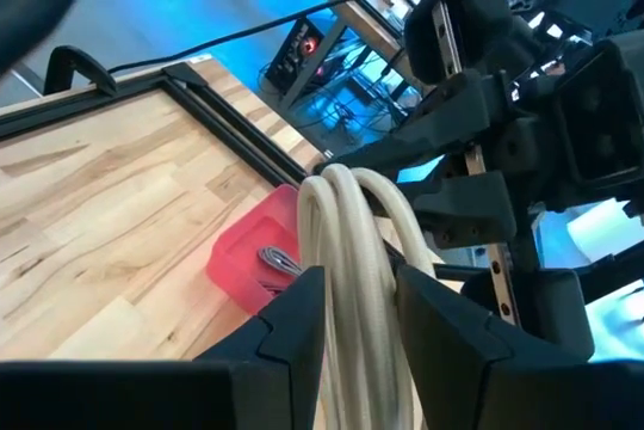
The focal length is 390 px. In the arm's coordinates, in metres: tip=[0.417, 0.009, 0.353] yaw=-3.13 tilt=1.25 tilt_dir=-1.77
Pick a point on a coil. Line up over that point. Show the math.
Coil: at (350, 215)
Spot straight below the gripper: (364, 286)
Error right in the image ≈ -0.009 m
Error up in the image ≈ 0.019 m
Image right, in the arm's axes = (cos(yaw), sin(yaw)) = (cos(-3.13), sin(-3.13)) = (-1.000, -0.012)
Image up, in the arm's axes = (-sin(yaw), cos(yaw)) = (0.012, -1.000)
Move = error right × image right + error up × image up = -0.009 × (-1.000, -0.012) + 0.019 × (0.012, -1.000) = (0.009, -0.019) m
Goal = tip + move = (0.417, 0.009) + (0.009, -0.019) = (0.426, -0.010) m
Distance to move = √(0.009² + (-0.019)²) = 0.021 m
Lined up before the move (within 0.02 m)? 0.021 ≥ 0.02, so no
